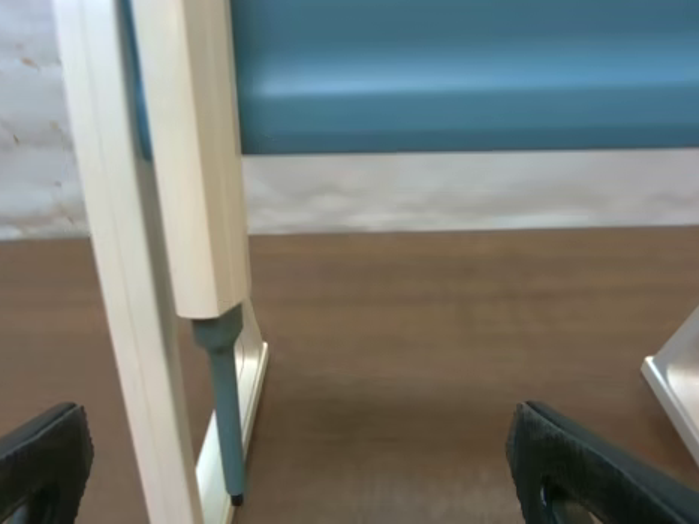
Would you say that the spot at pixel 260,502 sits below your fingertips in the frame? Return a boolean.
True.
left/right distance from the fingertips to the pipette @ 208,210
Left by 0.027 m.
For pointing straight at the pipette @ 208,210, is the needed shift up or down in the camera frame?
Up.
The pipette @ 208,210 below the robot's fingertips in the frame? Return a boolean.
False.
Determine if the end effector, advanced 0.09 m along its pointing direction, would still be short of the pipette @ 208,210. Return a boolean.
False
